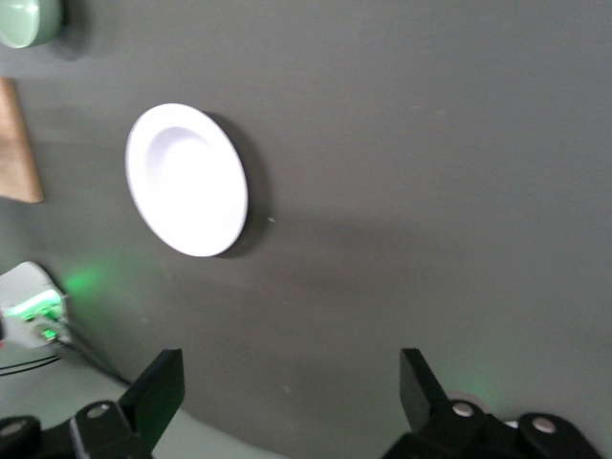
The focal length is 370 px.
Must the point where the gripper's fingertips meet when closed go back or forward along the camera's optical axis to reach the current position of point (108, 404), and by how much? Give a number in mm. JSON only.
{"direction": "back", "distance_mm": 51}

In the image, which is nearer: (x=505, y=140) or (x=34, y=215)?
(x=505, y=140)

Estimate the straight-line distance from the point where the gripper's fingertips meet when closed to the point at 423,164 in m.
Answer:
0.304

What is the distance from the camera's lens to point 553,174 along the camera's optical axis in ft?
1.154

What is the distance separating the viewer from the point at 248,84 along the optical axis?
18.23 inches

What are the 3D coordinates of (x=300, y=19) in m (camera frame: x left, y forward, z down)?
(0.009, 0.409, -0.235)

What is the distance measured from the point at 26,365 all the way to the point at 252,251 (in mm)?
802

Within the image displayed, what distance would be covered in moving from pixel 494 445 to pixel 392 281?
14.58 inches

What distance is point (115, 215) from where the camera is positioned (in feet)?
2.185

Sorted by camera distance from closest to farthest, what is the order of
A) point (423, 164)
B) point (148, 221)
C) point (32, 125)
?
point (423, 164) → point (148, 221) → point (32, 125)

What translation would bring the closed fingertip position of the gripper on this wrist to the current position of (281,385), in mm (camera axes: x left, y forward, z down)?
(35, 452, 199)

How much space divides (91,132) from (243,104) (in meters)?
0.320

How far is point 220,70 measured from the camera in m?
0.475

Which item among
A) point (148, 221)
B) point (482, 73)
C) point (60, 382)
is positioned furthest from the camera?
point (60, 382)

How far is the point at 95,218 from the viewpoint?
0.695 meters

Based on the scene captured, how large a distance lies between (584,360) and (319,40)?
0.449 metres

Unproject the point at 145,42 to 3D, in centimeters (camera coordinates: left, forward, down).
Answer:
(22.8, 51.3, -26.4)

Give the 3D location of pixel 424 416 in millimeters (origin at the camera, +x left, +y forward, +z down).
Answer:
(-36, 115, 58)

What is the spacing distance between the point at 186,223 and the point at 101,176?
214 mm

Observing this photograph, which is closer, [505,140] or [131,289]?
[505,140]

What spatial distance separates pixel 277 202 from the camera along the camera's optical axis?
50.2 cm

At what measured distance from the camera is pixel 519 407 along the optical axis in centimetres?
44.0

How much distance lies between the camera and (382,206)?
1.434 feet

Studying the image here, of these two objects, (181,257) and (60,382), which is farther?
(60,382)

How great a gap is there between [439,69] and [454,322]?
0.286m

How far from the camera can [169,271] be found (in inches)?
25.48

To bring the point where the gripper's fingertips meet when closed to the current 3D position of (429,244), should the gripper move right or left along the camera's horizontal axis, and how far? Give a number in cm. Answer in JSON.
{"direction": "right", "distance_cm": 15.0}
